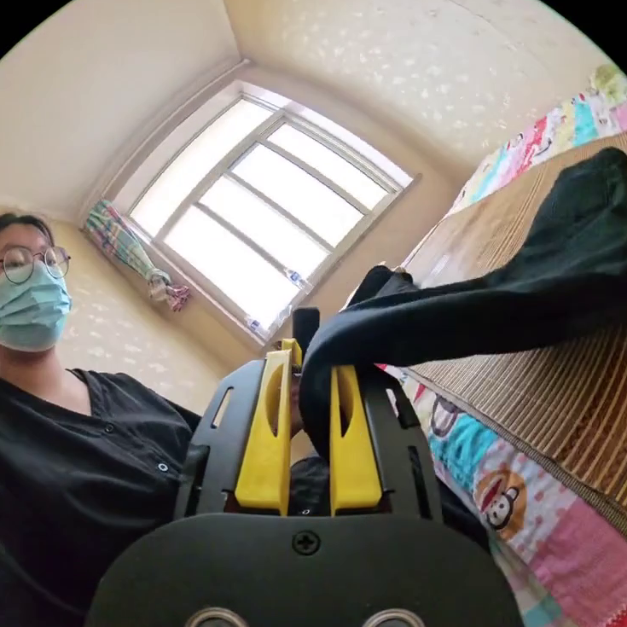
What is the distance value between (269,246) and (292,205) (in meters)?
0.41

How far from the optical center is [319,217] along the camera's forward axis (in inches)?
75.19

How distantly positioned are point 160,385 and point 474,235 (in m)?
1.48

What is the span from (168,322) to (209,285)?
0.46 metres

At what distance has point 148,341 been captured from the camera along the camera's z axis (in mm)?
1271

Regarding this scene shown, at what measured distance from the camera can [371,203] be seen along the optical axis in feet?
6.28

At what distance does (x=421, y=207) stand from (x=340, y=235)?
0.68 metres

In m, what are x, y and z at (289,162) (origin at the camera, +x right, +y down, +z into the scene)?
(-0.195, -1.357, 1.935)

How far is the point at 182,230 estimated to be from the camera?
1945 millimetres

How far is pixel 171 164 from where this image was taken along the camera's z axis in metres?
1.97

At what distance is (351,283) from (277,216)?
84.2 centimetres

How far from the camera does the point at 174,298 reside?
1638 millimetres

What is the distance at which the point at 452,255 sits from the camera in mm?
693

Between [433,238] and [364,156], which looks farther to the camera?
[364,156]

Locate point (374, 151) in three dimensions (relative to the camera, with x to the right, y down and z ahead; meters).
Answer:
(0.497, -1.350, 1.729)

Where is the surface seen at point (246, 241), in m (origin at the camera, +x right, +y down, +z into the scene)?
(-0.538, -0.604, 1.906)

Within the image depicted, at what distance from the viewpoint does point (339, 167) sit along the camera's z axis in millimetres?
1934

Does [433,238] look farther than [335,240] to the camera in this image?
No

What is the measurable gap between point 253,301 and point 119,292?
107.0 cm

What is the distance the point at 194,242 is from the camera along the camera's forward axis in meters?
1.94
